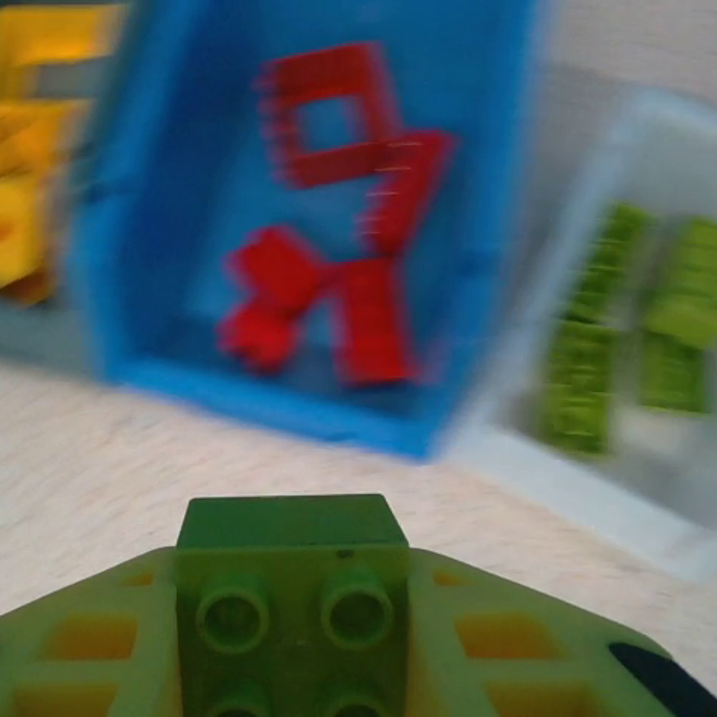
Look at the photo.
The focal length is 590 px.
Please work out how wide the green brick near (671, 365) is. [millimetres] around 31 mm
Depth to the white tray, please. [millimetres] around 280 mm
